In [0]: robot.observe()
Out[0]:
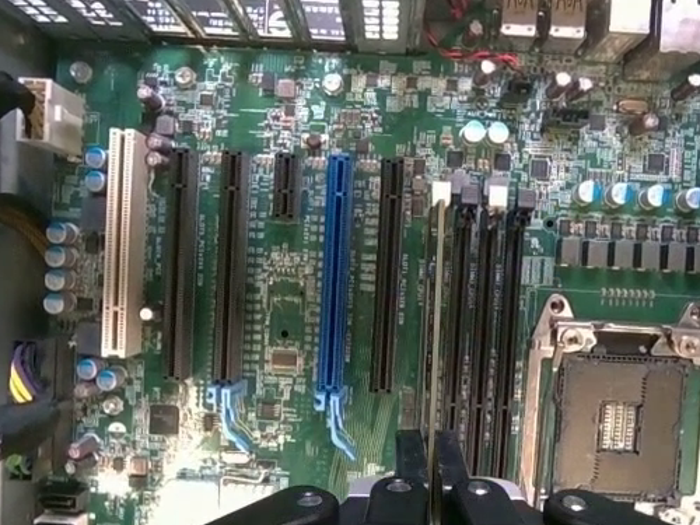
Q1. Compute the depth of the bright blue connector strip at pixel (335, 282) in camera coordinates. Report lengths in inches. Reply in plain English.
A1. Maybe 8.3 inches.

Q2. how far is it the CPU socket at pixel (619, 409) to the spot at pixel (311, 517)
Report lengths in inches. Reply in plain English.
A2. About 6.3 inches, straight-line.

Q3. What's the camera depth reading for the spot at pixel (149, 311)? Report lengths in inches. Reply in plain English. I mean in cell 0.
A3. Approximately 8.2 inches.

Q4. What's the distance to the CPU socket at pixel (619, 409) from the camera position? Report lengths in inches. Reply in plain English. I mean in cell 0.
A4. That's 8.2 inches.

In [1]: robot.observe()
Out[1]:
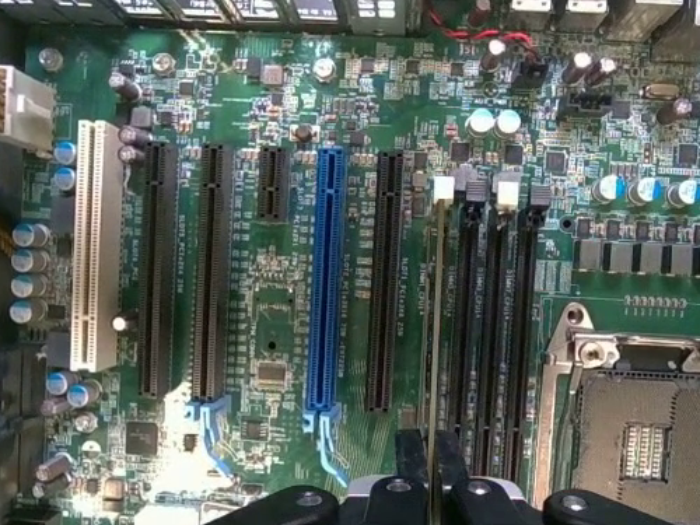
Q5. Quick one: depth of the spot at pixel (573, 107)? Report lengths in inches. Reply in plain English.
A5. Estimated at 7.2 inches.

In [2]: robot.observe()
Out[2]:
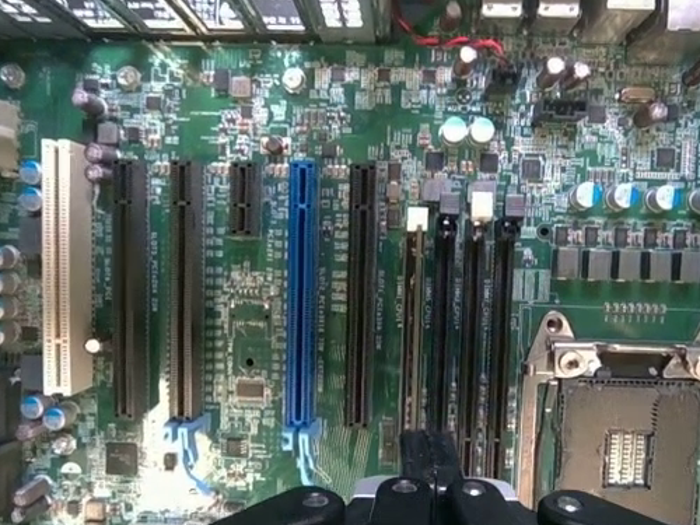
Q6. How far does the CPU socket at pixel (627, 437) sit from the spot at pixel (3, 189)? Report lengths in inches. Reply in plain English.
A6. About 9.3 inches, straight-line.

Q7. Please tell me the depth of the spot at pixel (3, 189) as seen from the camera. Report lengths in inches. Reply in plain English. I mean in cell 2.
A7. The depth is 7.9 inches.

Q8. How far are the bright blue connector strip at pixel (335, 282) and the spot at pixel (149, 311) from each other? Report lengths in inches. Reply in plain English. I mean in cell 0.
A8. Best guess: 2.8 inches.

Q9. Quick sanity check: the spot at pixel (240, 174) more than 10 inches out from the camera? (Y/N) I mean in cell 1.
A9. N

